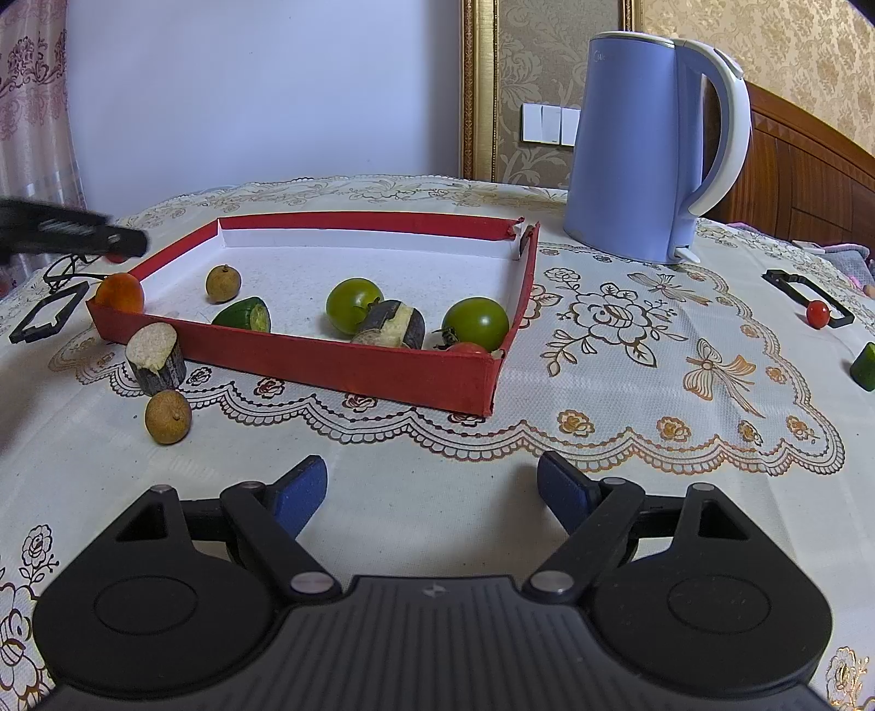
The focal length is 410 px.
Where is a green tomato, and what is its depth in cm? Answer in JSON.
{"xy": [348, 304], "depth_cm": 22.5}
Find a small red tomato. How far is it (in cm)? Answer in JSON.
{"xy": [463, 347], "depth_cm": 18.4}
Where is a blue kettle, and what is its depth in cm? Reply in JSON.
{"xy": [639, 193], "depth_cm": 31.8}
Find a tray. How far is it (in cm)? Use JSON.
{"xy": [426, 260], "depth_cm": 32.3}
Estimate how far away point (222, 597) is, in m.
0.05
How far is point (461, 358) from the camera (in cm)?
16.8
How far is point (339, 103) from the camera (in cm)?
80.6
